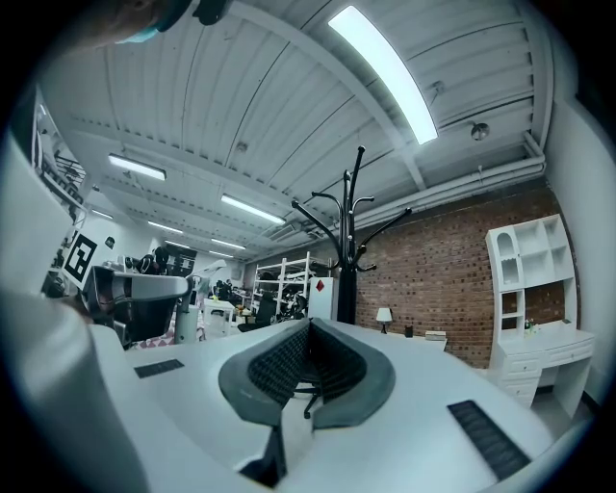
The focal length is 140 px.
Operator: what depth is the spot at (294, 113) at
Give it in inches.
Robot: The spot at (294, 113) sits about 46.0 in away.
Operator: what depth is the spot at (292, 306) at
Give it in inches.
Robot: The spot at (292, 306) sits about 105.9 in away.
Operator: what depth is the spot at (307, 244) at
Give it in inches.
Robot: The spot at (307, 244) sits about 158.8 in away.
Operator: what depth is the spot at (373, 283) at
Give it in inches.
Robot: The spot at (373, 283) sits about 89.8 in away.
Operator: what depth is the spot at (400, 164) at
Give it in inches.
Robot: The spot at (400, 164) sits about 62.5 in away.
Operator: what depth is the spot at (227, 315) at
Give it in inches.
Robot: The spot at (227, 315) sits about 142.9 in away.
